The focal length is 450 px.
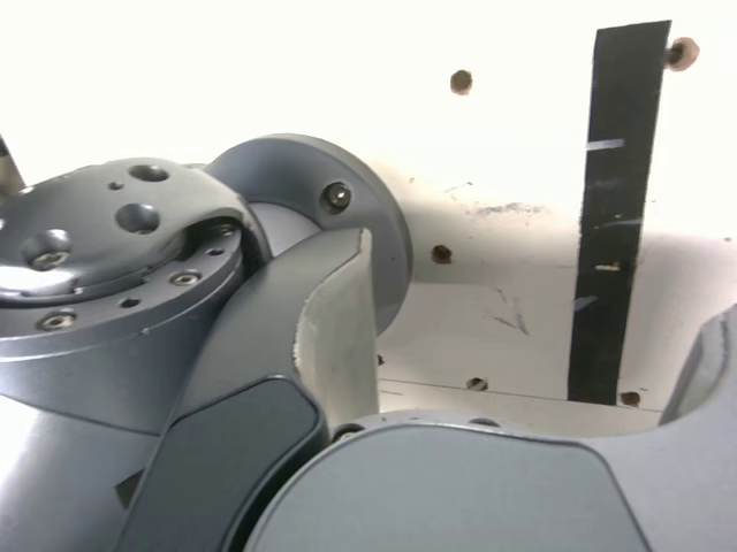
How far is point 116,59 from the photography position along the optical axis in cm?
19.7

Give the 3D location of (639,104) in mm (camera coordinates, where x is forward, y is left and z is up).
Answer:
(144, -89, 56)

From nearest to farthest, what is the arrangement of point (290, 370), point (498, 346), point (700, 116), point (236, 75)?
1. point (290, 370)
2. point (700, 116)
3. point (236, 75)
4. point (498, 346)

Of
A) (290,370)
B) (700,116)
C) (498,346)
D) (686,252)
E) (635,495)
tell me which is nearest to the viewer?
(635,495)

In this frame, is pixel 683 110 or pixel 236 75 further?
pixel 236 75

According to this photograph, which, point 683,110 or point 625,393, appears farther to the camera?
point 625,393

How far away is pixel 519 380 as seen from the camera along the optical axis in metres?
0.21

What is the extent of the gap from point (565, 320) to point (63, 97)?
255 mm

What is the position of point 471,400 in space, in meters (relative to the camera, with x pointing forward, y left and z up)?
(0.226, -0.053, -0.063)

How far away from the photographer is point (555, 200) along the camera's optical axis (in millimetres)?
166

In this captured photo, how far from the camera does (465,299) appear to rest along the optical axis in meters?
0.20

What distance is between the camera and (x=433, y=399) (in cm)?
23.4

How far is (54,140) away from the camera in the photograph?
23.1 cm

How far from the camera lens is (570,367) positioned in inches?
7.83

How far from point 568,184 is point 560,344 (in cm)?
7.2

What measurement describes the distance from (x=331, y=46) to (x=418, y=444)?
0.15 metres

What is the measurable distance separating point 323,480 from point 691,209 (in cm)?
16.0

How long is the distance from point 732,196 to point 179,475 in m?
0.18

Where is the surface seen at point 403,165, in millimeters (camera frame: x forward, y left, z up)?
(179, -15, 44)

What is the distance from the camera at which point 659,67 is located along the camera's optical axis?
13.8 cm

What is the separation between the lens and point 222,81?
0.19 metres

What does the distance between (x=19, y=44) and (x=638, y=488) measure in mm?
283

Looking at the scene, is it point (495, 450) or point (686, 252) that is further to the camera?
point (686, 252)
